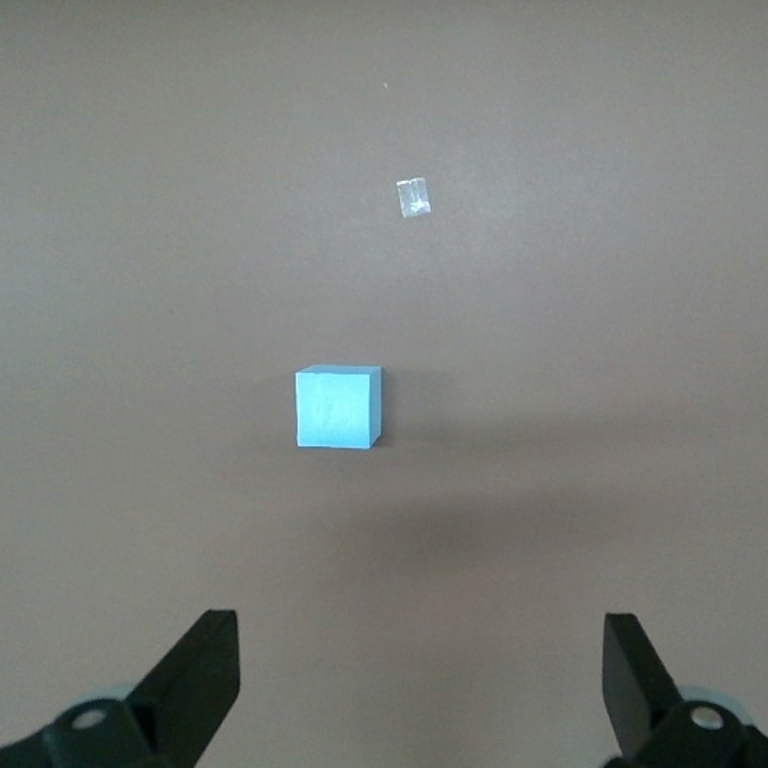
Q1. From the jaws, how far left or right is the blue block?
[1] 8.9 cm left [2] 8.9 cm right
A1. 1

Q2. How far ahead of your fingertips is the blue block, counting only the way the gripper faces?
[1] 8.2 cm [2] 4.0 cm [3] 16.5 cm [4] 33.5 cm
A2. 4

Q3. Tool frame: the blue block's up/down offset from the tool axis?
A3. 2.0 cm up.

